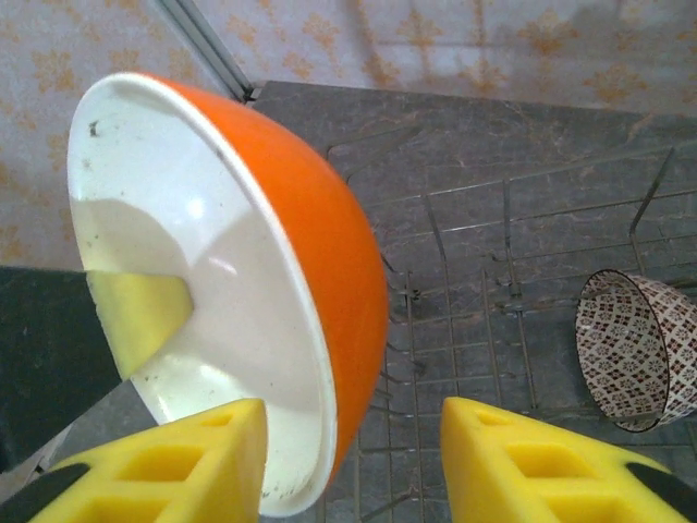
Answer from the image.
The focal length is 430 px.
Moving straight along its axis, the tool tip reaches the level of the brown patterned bowl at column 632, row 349 after twenty-two centimetres.
Relative to my fingers, the brown patterned bowl is on my right.
